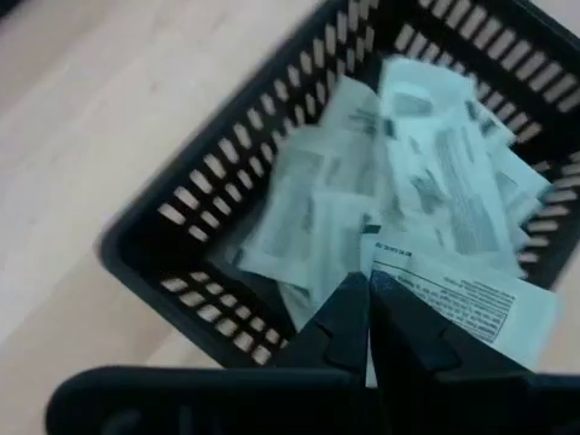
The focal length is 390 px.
lens-to-spot at (104, 96) distance: 175 mm
the spot at (562, 334) distance from viewpoint: 162 mm
farther of the spot at (88, 85) and the spot at (301, 238): The spot at (88, 85)
the spot at (206, 398) distance to camera: 36 mm
the spot at (301, 238) distance from the spot at (88, 85): 120 mm
depth reading for the spot at (195, 189): 128 mm
viewer distance to the spot at (94, 271): 161 mm
